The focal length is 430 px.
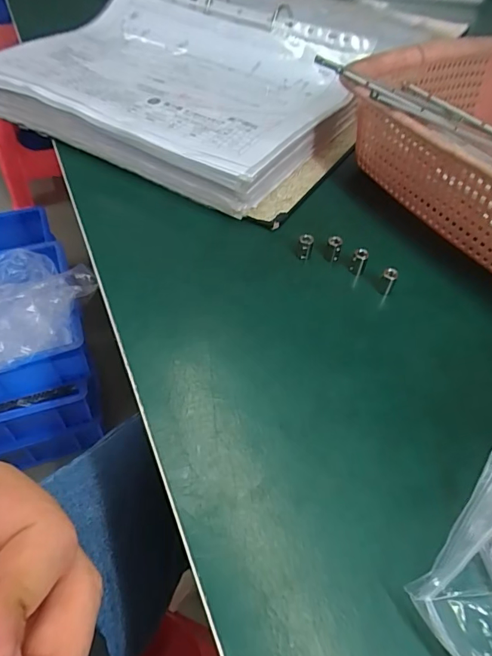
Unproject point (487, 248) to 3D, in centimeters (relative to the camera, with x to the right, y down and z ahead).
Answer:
(15.7, -5.2, 28.2)

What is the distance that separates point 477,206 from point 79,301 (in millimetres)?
698

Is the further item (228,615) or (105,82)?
(105,82)

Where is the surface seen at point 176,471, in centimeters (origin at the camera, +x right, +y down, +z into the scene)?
(-3.2, 6.6, 20.0)

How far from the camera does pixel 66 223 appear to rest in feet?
4.671

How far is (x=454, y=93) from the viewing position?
1.316ft

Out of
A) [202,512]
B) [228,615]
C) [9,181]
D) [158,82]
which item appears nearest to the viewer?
[228,615]

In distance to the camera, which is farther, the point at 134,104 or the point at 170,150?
the point at 134,104

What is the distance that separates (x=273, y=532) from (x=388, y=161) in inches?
10.93

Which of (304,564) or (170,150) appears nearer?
(304,564)

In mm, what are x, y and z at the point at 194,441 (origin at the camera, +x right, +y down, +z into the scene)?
(-25, 55, 210)

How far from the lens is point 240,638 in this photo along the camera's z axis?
0.161 metres

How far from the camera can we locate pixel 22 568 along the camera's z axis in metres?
0.116

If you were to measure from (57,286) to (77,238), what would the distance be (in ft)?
2.224

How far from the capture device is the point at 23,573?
0.115m

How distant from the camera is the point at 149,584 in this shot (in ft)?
1.291

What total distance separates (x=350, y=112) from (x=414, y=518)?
1.209 ft

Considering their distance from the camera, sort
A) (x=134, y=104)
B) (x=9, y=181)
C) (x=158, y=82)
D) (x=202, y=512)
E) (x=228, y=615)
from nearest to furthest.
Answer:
(x=228, y=615)
(x=202, y=512)
(x=134, y=104)
(x=158, y=82)
(x=9, y=181)

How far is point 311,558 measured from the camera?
18.0cm

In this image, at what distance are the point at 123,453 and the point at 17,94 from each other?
33.4 centimetres

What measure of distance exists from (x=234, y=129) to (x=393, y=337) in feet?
0.687

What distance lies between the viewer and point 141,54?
43.4 centimetres

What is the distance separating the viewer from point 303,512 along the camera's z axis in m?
0.193
